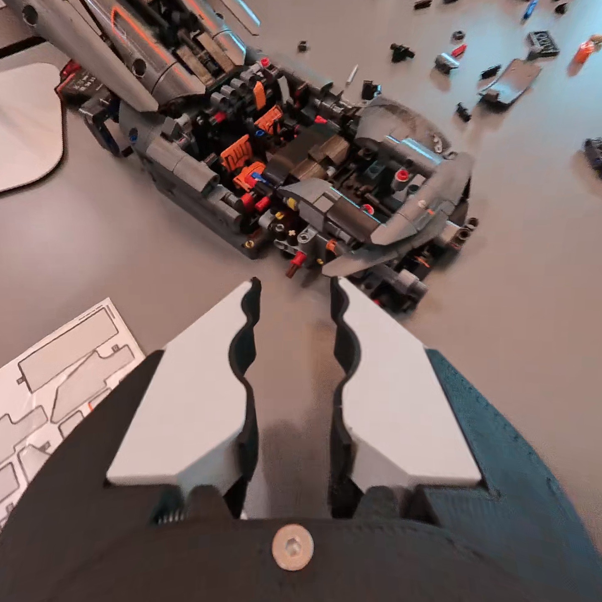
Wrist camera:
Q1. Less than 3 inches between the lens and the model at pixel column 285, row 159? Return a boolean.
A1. false

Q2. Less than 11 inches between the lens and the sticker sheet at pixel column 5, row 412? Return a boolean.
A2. true

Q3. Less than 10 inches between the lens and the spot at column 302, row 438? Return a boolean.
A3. true

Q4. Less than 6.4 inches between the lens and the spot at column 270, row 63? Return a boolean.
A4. false

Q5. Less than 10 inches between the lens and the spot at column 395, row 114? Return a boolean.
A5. true

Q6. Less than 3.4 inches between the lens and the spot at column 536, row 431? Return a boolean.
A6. false

